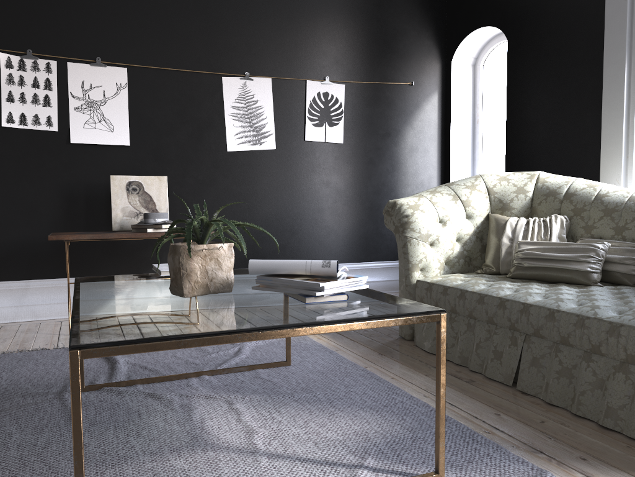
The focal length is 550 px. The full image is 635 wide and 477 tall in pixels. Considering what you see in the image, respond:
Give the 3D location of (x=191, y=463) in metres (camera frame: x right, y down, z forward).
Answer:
(-0.44, 0.74, 1.92)

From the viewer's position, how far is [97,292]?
2.14 metres

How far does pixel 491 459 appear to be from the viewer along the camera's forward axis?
192 centimetres

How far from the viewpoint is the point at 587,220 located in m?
3.46

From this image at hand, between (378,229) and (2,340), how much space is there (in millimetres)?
3468

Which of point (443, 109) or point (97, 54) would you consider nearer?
point (97, 54)

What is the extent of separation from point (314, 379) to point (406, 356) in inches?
28.2

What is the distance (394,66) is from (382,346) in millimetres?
3269

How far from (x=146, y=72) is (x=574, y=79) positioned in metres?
3.51

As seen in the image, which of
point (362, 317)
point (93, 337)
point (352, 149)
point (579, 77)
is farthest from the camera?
point (352, 149)

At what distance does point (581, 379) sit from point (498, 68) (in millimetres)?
4107

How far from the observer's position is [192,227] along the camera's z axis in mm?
1985

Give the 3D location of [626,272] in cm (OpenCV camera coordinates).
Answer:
(167, 13, 296)

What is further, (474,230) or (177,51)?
(177,51)

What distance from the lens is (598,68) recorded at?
4.15 meters

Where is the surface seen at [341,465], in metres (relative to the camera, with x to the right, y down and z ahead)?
(0.08, 0.74, 1.89)

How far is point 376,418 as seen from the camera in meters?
2.31

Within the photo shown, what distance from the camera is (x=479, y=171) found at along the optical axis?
5.88 m

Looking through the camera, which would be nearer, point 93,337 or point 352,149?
point 93,337

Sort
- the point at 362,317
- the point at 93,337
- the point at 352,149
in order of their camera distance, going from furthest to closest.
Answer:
the point at 352,149, the point at 362,317, the point at 93,337

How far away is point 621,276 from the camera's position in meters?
2.99

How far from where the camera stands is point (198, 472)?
1.85 meters

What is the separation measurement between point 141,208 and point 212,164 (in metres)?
0.82
